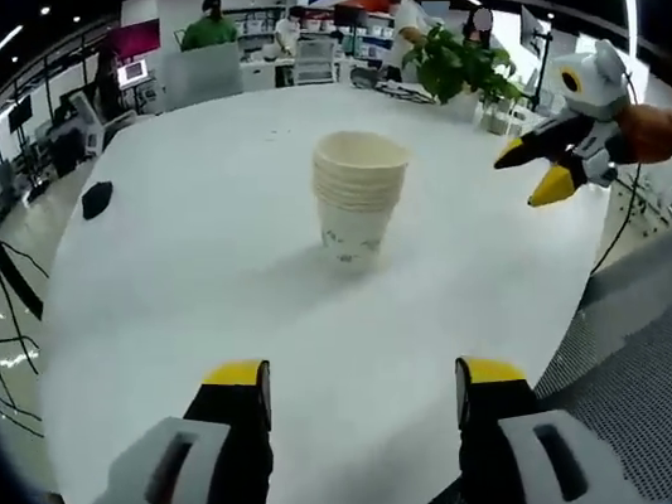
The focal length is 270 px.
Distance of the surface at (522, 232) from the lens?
roughly 32.0cm

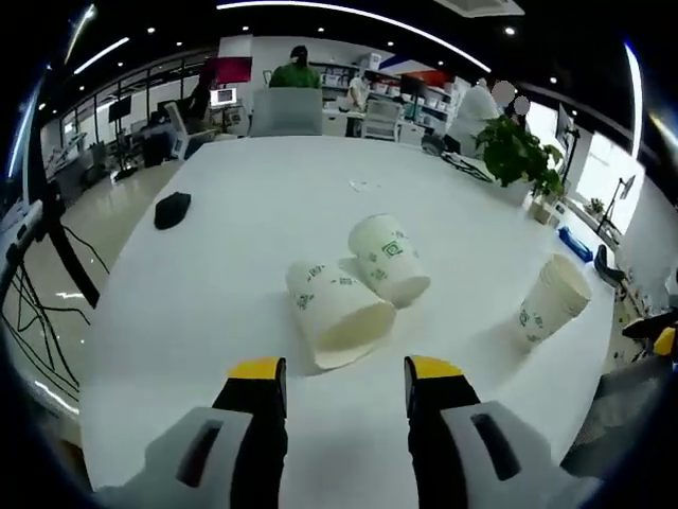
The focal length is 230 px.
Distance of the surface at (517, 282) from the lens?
roughly 29.8cm

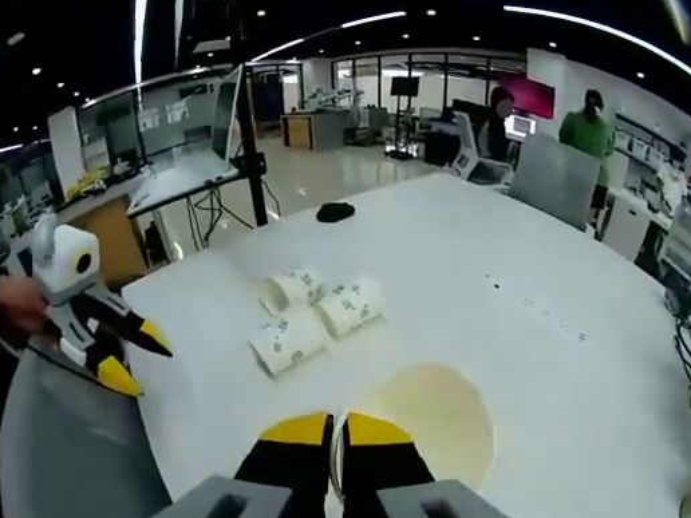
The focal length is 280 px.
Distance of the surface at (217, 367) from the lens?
roughly 33.4cm

